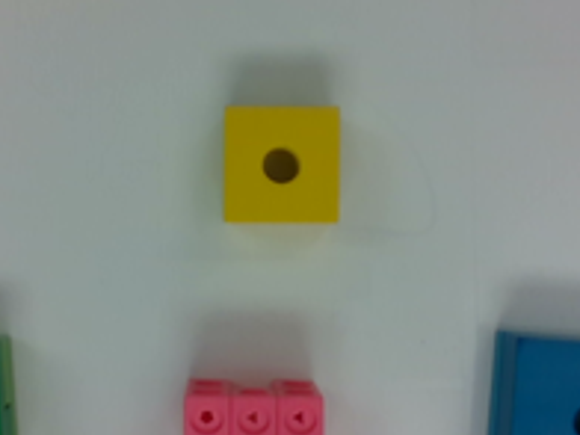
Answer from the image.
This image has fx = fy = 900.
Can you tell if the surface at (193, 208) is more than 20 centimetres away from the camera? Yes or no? Yes.
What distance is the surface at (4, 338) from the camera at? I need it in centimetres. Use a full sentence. The surface at (4, 338) sits 39.6 centimetres from the camera.
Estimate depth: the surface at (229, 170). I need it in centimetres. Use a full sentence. The camera is separated from the surface at (229, 170) by 38.6 centimetres.
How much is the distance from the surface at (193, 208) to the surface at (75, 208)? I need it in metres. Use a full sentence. Going straight from the surface at (193, 208) to the surface at (75, 208) covers 0.054 metres.
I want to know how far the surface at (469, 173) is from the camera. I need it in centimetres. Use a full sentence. The distance from the camera to the surface at (469, 173) is 42.1 centimetres.
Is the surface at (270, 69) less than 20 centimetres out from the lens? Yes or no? No.
